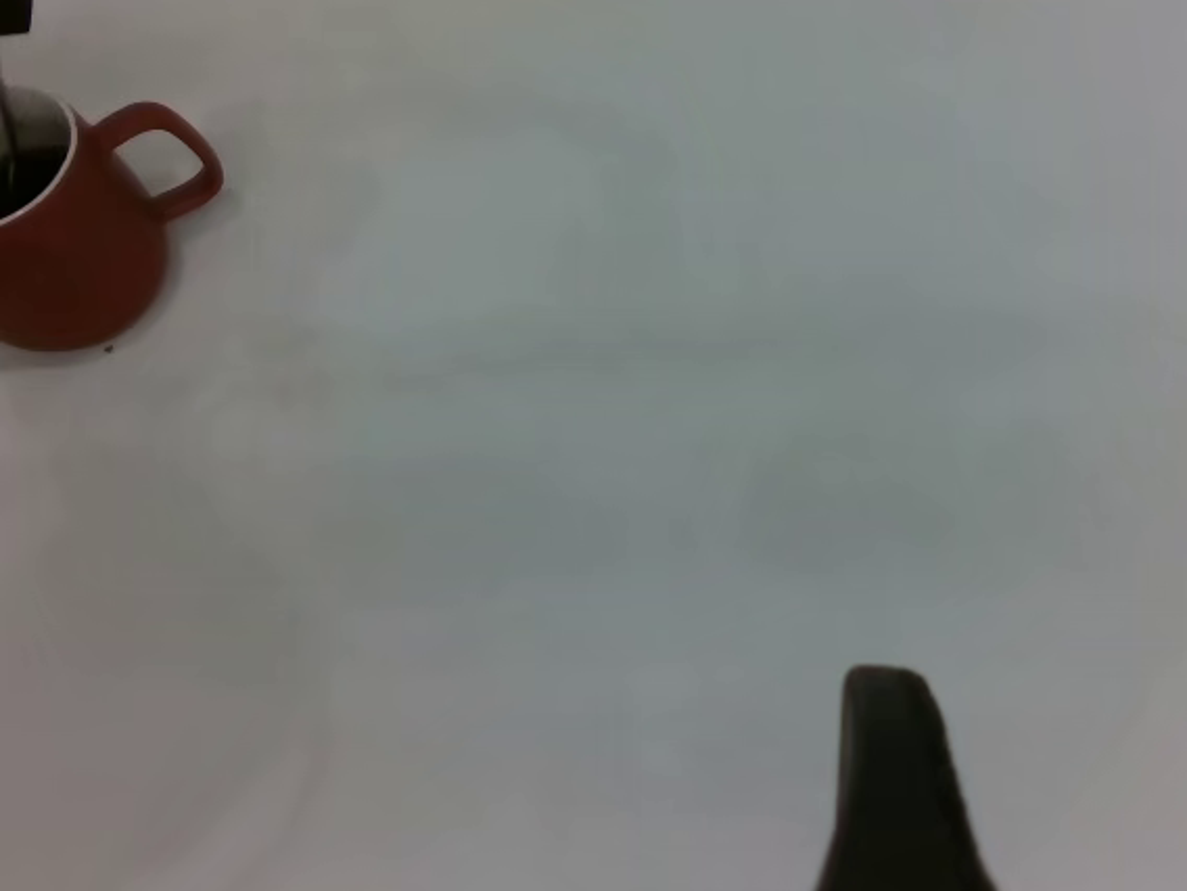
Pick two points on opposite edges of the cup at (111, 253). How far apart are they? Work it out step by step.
Physical span ≈ 9.9 cm
Edges: (111, 113), (111, 339)
Apparent span = 339 - 113 = 226 px
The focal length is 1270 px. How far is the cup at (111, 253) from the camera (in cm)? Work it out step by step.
Distance = focal length * physical span / apparent span = 1270 * 9.9 / 226 = 55.6 cm
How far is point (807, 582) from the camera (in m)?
0.508
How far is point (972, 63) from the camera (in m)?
0.638
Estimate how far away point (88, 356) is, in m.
0.571
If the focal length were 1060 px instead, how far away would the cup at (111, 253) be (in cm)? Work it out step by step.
Distance = focal length * physical span / apparent span = 1060 * 9.9 / 226 = 46.4 cm
